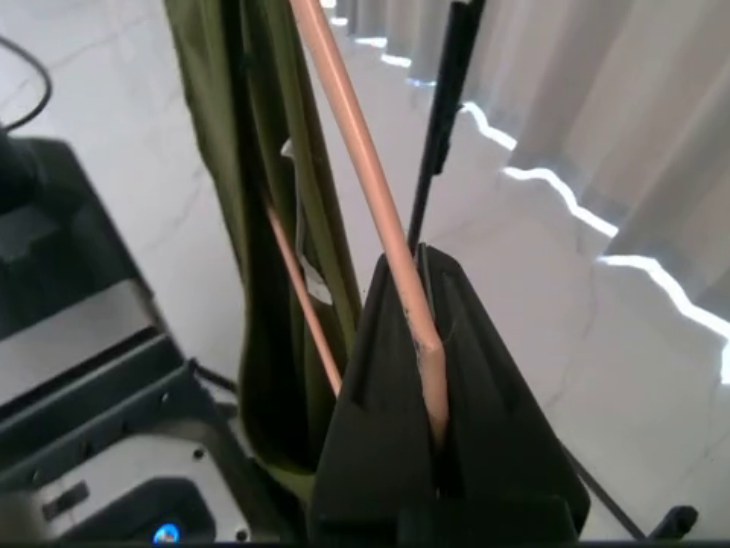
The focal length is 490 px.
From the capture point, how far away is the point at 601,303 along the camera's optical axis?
4.213 ft

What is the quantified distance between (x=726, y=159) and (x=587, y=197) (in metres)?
0.387

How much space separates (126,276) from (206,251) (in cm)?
93.7

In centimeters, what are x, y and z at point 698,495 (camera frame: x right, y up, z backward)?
(70.7, -46.8, -101.2)

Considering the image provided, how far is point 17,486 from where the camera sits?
0.333m

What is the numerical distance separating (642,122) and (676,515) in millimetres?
895

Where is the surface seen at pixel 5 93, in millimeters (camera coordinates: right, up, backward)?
(-1182, 593, -1618)

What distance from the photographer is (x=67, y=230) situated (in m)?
0.419

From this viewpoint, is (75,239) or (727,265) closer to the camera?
(75,239)

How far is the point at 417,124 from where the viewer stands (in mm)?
1683

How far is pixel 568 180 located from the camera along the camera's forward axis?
1.480 metres

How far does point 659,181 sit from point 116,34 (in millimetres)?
1924

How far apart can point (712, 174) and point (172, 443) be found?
1.267m

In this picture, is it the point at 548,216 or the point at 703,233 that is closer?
the point at 703,233

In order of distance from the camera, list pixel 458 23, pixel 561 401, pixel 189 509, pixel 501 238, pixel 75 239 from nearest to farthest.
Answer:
pixel 189 509 < pixel 75 239 < pixel 458 23 < pixel 561 401 < pixel 501 238

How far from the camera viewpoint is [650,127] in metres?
1.189

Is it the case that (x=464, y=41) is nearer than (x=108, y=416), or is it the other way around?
(x=108, y=416)

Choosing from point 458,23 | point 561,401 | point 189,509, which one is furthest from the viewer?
point 561,401

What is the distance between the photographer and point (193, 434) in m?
0.341

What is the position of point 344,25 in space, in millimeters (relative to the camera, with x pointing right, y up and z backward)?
(-83, 1023, -2010)

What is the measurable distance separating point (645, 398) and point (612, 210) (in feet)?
1.754

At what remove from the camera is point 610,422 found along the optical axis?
1098mm

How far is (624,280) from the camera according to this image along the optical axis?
132.6cm
